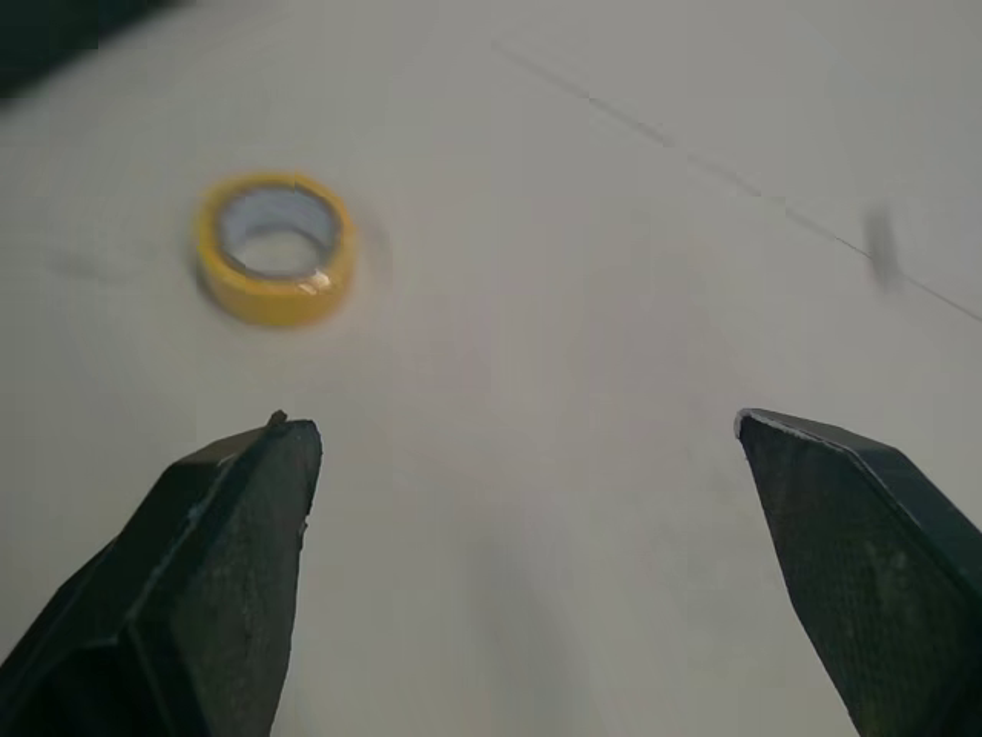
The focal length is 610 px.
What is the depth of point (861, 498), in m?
0.068
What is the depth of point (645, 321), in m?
0.208
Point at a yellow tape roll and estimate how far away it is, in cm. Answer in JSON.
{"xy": [250, 206], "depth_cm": 18.6}
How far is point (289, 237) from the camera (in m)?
0.188
